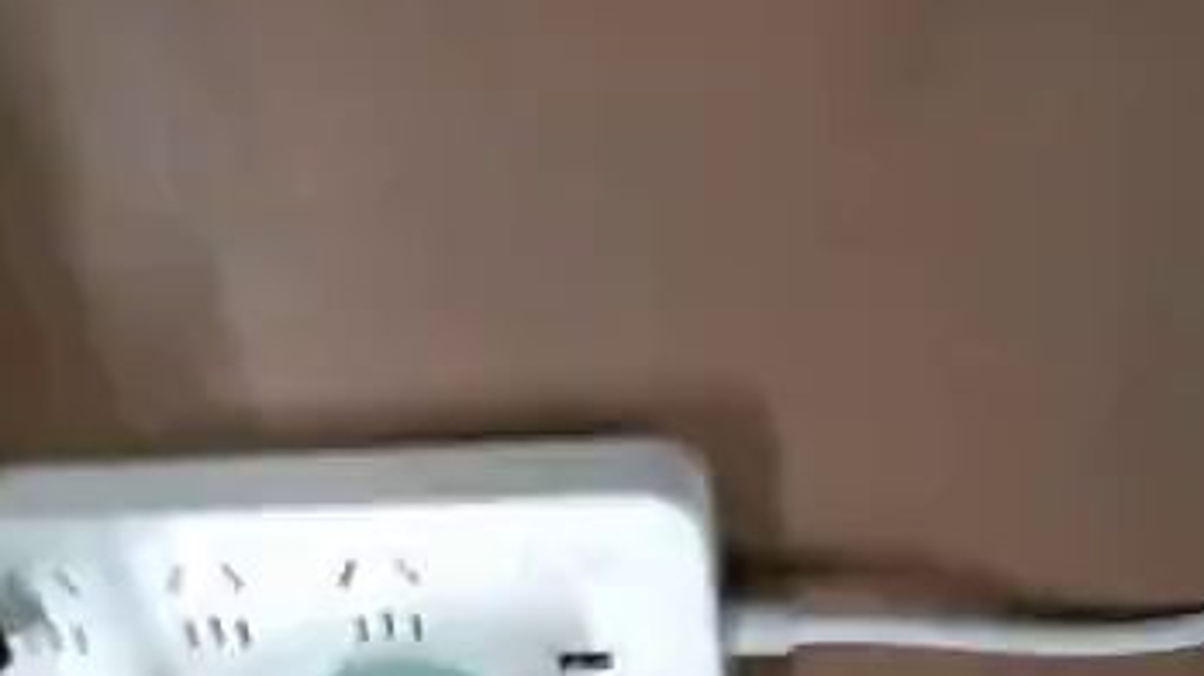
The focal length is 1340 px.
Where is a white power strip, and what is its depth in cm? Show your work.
Location: (191, 598)
Opposite edges: (18, 631), (719, 631)
Size in the image = 719 - 18 = 701 px
Actual size ≈ 16.4 cm
Distance = focal length * actual size / size in the image = 1340 * 16.4 / 701 = 31.3 cm
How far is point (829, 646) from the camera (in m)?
0.33
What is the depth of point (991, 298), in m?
0.29
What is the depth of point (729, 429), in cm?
30.8
